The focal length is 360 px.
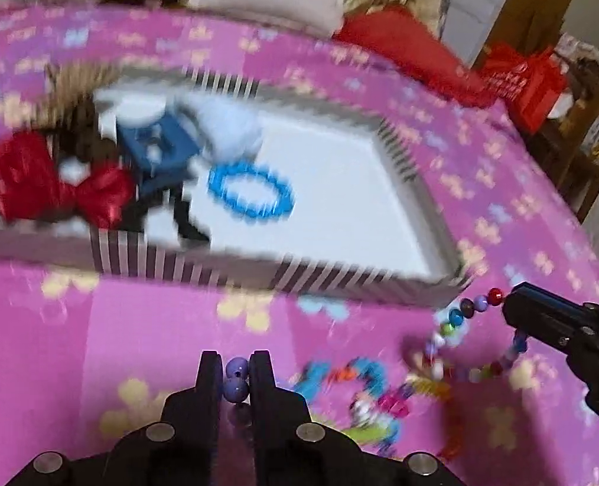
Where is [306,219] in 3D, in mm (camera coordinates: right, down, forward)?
(6, -18, 281)

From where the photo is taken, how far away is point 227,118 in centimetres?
27.5

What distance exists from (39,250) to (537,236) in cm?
57.7

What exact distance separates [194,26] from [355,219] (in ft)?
1.56

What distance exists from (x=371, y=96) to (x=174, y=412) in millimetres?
555

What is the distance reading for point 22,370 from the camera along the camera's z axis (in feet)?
0.45

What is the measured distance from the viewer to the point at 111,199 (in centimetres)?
19.8

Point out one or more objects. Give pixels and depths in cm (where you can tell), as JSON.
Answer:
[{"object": "white cotton ball", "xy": [231, 126], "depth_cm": 27.4}, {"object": "blue bracelet", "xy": [249, 191]}, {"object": "purple bead strand", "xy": [235, 384]}, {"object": "small blue box", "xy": [158, 147]}, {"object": "red bow", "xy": [48, 185], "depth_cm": 17.9}, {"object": "striped tray", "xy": [178, 269], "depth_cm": 19.2}]

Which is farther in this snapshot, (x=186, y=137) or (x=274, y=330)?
(x=186, y=137)

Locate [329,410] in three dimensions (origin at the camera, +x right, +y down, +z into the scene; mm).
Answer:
(19, 92, 187)

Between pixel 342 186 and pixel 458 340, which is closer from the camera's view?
pixel 458 340

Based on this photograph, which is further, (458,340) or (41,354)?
(458,340)

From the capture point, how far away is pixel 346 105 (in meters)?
0.38

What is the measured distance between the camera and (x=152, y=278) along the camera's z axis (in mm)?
195

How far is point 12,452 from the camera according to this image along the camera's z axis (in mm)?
108

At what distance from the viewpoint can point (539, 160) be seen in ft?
3.62

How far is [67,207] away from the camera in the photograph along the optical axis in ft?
0.60

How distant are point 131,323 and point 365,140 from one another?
0.33m
